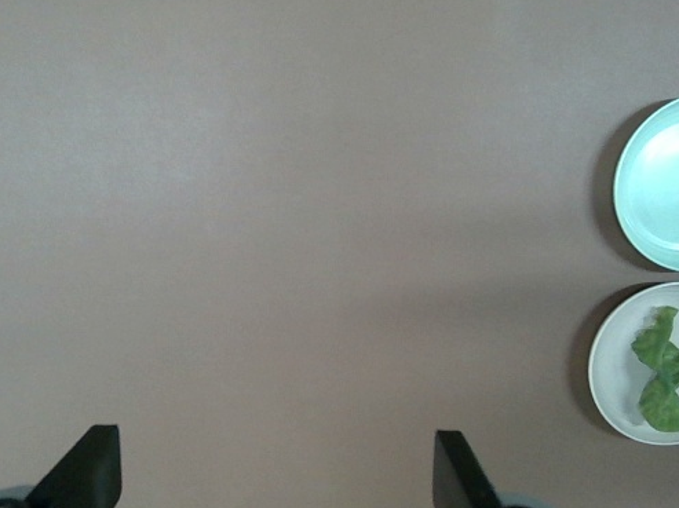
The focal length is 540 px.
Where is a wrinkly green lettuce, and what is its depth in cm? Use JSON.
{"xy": [660, 406], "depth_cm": 62.9}
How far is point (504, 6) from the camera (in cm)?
57.6
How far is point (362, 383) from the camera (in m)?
0.639
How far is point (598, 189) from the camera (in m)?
0.606
